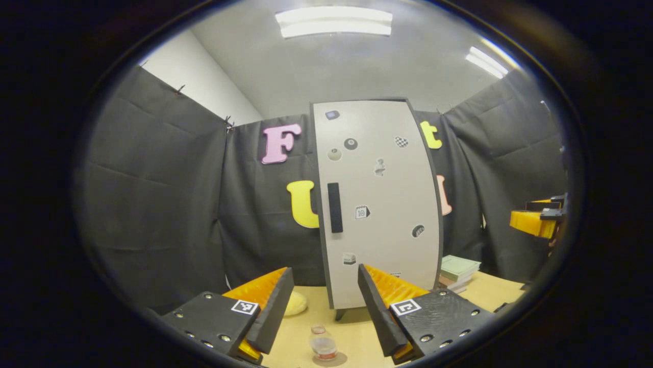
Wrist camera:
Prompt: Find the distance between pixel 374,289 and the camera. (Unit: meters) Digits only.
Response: 0.096

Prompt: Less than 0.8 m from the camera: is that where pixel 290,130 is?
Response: no

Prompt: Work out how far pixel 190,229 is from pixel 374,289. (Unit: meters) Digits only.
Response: 1.021

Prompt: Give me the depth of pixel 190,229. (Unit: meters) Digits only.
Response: 0.667

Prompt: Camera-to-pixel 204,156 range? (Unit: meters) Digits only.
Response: 0.901

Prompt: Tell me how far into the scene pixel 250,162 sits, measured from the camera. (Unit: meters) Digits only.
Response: 1.073

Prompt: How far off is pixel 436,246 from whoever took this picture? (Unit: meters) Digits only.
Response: 0.411

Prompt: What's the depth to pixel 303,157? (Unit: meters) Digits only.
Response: 1.068

